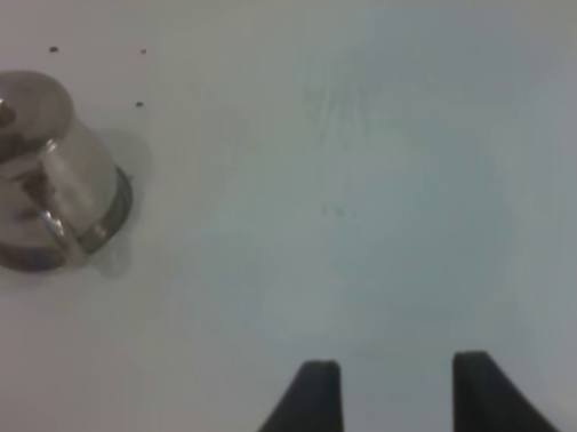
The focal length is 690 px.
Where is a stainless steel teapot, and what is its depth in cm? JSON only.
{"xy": [64, 192], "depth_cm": 40.3}
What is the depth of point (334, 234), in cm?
45.1
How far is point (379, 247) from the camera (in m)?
0.446
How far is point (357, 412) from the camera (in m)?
0.382
